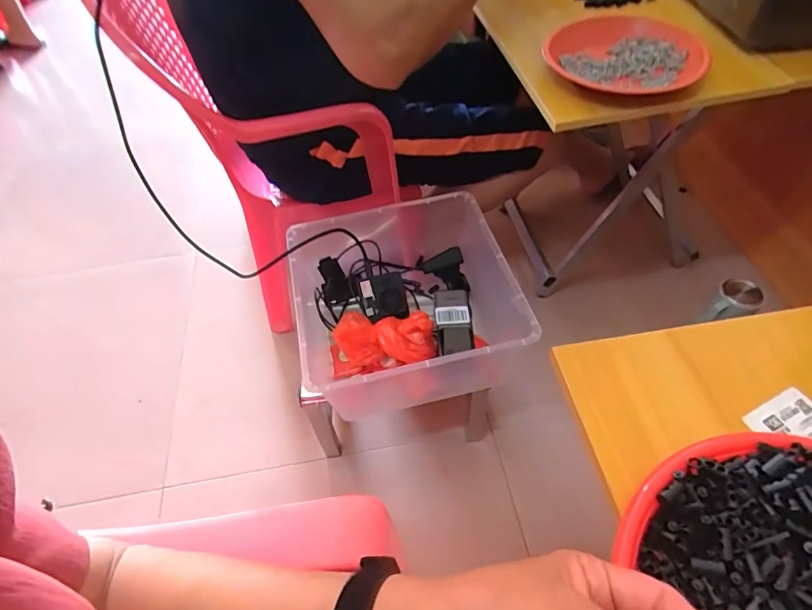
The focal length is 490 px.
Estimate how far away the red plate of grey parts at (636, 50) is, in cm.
64.0
